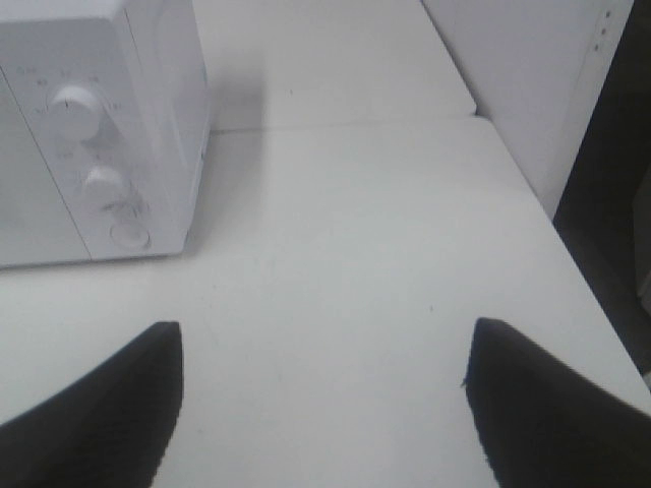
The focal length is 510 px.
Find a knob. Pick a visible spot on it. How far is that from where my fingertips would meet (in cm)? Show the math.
Where the fingertips would meet: at (326, 357), depth ≈ 12.0 cm
Knob: at (75, 111), depth ≈ 39.3 cm
Ahead = object depth - fingertip depth = 39.3 - 12.0 = 27.3 cm
Right of the fingertips ≈ -19.2 cm
Down from the fingertips ≈ -11.9 cm
Total distance = sqrt(ahead^2 + right^2 + down^2) = sqrt(27.3^2 + (-19.2)^2 + (-11.9)^2) = 35.4 cm
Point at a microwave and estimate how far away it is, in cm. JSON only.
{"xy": [105, 99], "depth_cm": 40.4}
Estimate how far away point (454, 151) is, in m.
0.664
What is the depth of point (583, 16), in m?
0.484
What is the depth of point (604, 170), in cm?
200.5
